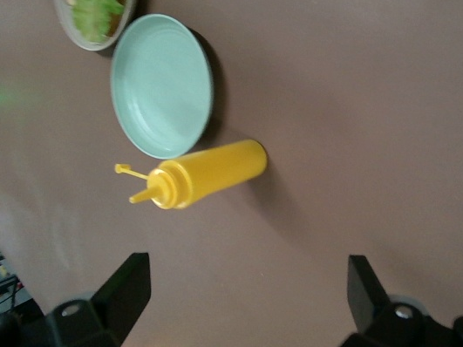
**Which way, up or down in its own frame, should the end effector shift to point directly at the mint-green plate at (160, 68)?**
Go up.

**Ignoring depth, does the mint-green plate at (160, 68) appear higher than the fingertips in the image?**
Yes.

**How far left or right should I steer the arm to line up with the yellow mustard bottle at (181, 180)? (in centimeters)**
It's 7.1 cm left.

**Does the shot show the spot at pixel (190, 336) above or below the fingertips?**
The spot at pixel (190, 336) appears below the fingertips in the shot.

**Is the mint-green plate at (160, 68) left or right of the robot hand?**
Left, judging by the image.

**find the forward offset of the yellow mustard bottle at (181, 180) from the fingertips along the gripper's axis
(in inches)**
5.6 in more.

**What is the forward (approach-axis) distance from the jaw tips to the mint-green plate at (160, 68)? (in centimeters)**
Close to 34.0 cm.

